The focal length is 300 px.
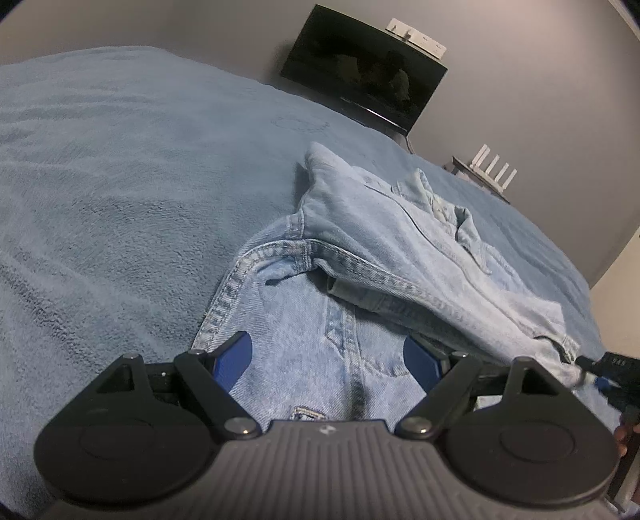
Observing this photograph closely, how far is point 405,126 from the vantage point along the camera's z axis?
153.4cm

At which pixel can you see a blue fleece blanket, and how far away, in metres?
[120,180], 0.195 metres

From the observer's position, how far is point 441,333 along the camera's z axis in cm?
23.8

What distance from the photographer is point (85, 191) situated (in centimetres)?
17.1

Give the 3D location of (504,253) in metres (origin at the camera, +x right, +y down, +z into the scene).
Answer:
(0.420, -0.022, 0.578)

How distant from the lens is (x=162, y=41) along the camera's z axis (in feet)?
4.521

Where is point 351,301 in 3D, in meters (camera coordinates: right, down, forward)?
(0.024, 0.031, 0.230)

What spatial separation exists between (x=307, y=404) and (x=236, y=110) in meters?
0.476

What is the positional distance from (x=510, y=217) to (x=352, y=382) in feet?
2.937

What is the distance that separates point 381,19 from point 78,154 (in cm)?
183.8

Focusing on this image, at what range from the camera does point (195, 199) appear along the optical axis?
0.225 m

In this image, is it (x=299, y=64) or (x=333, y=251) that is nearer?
(x=333, y=251)

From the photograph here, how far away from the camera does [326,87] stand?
145.0 cm

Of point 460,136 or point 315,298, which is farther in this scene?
point 460,136

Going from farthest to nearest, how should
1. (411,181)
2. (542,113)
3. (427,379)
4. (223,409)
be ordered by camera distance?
(542,113), (411,181), (427,379), (223,409)

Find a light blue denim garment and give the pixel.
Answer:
(360,248)

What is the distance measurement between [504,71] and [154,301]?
2.096 metres

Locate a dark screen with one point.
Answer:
(364, 68)

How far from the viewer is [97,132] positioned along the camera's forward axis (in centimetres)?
22.8

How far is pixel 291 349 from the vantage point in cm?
17.0
